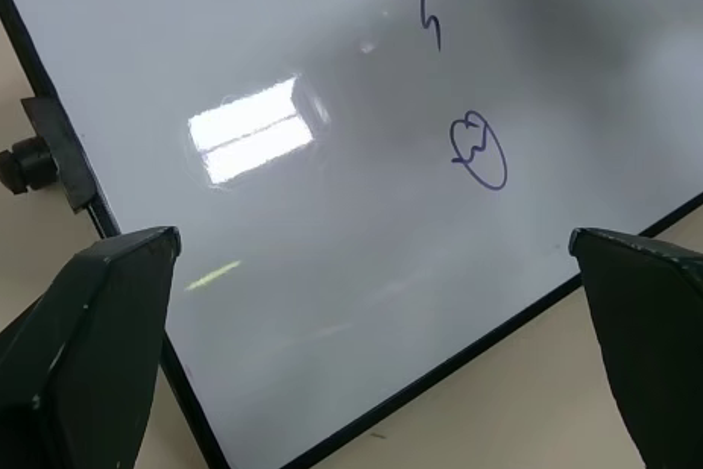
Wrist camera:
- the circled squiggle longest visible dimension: 28 millimeters
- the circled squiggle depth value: 212 millimeters
